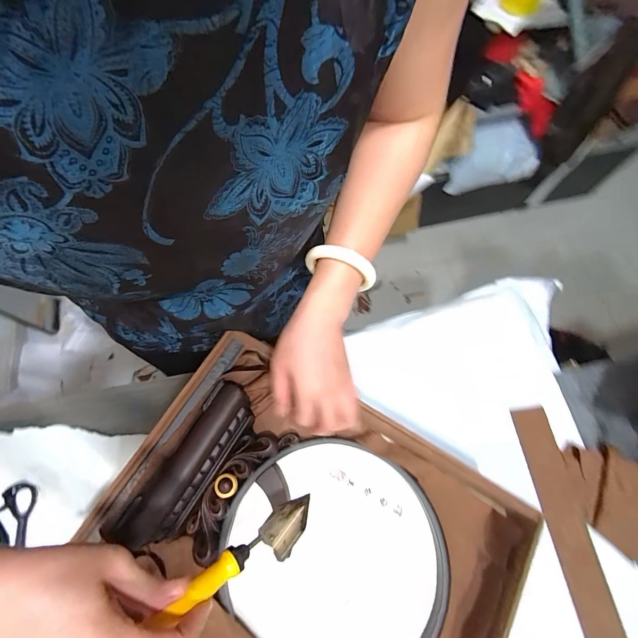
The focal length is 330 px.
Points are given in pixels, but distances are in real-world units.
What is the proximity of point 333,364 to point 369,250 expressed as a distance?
13.3cm

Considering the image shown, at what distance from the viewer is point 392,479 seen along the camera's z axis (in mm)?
447

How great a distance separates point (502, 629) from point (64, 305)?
1788 millimetres

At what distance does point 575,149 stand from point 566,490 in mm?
1152

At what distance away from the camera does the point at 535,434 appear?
570 mm

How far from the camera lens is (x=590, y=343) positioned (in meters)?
1.17

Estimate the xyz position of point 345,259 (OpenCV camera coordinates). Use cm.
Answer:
(2.7, -6.2, 35.3)

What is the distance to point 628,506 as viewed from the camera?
519 millimetres

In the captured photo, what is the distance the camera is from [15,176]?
145 mm

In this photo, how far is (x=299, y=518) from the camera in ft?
1.02

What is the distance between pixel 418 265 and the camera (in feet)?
5.58

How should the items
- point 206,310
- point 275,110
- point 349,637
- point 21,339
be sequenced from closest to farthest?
point 275,110 < point 206,310 < point 349,637 < point 21,339

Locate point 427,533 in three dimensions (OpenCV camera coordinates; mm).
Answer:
(140, 280, 430)

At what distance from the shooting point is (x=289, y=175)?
0.21 m

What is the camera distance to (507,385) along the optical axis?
23.88 inches

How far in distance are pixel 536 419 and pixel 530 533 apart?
9.33 inches

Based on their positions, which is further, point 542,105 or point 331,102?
point 542,105

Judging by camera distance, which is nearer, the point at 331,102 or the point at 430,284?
the point at 331,102

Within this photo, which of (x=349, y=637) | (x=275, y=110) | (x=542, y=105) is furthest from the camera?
(x=542, y=105)

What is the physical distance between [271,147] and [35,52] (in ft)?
0.34

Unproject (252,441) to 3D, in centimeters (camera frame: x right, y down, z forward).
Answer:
(-9.2, 16.9, 44.6)

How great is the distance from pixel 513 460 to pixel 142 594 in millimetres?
567

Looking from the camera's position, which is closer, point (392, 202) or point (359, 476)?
point (392, 202)
